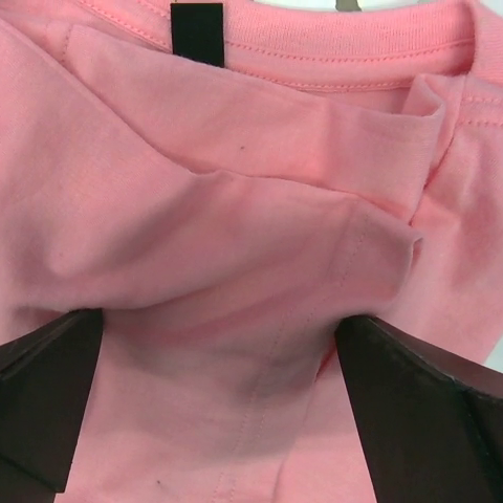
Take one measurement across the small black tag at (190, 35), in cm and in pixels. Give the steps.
True size ≈ 1.5 cm
Opposite edges: (172, 35), (222, 35)
Size in the image = 222 - 172 = 50 px
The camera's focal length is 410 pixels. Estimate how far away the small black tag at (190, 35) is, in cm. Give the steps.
Depth = focal length × true size / size in the image = 410 × 1.5 / 50 = 12.3 cm
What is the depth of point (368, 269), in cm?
13.3
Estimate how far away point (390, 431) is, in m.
0.097
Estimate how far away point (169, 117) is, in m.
0.123
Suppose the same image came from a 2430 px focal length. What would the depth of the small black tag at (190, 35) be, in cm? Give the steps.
Depth = focal length × true size / size in the image = 2430 × 1.5 / 50 = 72.9 cm
